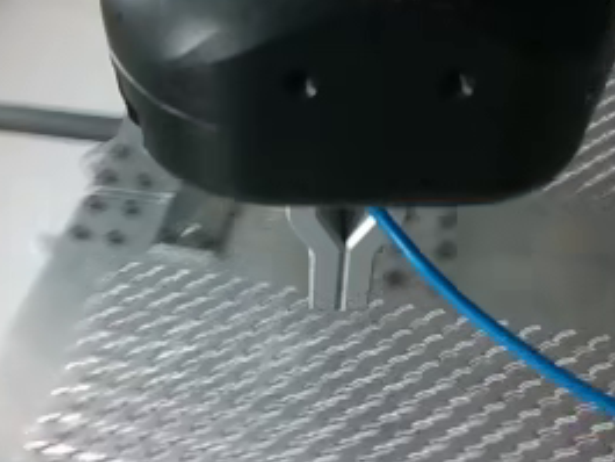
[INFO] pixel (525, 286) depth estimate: 18.6 inches.
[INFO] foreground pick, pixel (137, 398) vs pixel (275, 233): Pixel (137, 398).
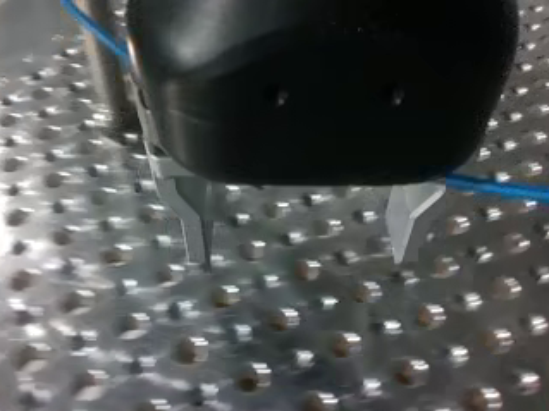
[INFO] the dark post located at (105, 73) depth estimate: 7.8 inches.
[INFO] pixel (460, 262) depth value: 6.9 inches.
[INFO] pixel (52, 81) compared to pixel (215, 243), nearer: Pixel (215, 243).
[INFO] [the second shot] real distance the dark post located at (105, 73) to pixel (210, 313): 4.0 inches.
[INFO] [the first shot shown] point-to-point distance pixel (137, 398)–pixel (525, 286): 10.4 inches.
